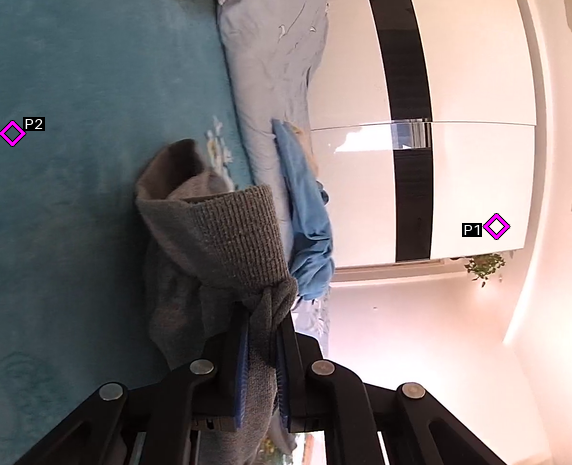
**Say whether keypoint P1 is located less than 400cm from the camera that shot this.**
Yes.

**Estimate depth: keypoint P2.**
About 10.6cm.

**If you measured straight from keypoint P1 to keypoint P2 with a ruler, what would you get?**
About 255.4cm.

